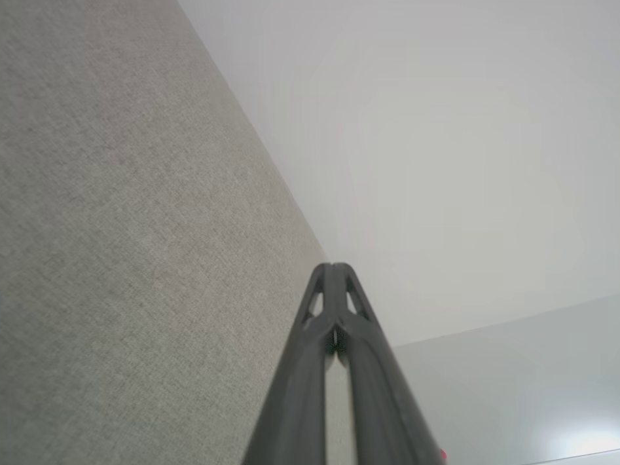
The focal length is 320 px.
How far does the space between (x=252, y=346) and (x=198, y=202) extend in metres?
0.115

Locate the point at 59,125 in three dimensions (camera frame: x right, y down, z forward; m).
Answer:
(-0.131, -0.056, 0.168)

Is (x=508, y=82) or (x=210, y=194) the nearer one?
(x=210, y=194)

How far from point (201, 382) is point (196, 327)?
0.033 metres

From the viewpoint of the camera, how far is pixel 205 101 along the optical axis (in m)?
0.312

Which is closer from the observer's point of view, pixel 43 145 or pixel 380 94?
pixel 43 145

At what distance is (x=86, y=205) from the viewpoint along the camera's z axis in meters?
0.168

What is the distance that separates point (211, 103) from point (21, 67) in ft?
0.570

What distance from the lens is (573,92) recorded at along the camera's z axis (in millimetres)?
423

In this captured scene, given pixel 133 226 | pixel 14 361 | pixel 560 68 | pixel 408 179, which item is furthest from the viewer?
pixel 408 179

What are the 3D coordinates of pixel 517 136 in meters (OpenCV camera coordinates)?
(0.328, -0.152, 0.472)

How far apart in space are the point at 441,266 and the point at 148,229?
611mm

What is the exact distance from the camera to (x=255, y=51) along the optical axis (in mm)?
500

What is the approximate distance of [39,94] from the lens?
0.164 meters

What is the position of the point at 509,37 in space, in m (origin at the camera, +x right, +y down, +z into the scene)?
(0.271, -0.268, 0.399)

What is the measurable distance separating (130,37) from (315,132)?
0.348 meters

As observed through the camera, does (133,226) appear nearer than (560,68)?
Yes

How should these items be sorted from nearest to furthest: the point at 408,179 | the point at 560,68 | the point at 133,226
the point at 133,226 → the point at 560,68 → the point at 408,179

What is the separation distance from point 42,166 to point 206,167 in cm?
12.5

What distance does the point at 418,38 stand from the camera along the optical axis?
0.434 meters

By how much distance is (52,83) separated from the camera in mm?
173

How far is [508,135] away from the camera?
0.474 meters

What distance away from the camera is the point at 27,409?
0.419 feet
